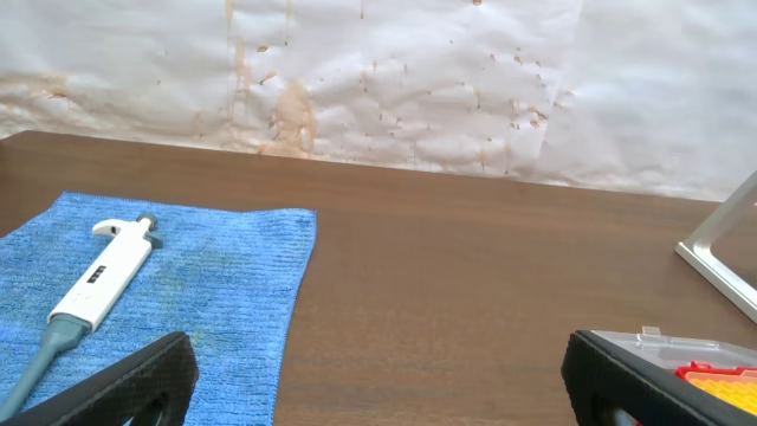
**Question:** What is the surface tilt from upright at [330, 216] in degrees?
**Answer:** 90

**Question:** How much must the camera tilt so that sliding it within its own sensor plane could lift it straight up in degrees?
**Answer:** 30

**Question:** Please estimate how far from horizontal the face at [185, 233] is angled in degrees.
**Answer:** 1

